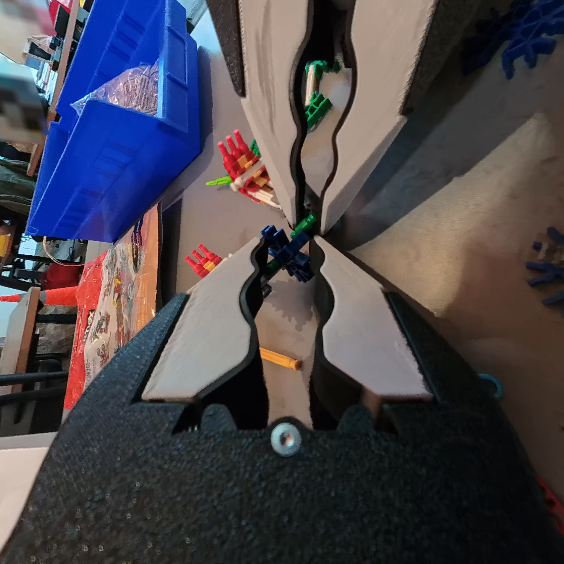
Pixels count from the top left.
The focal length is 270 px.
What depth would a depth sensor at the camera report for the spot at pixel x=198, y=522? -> 4.4 cm.
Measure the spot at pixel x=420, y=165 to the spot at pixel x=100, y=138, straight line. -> 27.6 cm.
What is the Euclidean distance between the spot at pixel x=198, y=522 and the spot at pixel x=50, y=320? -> 206.4 cm.
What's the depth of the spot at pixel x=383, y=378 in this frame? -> 6.7 cm.
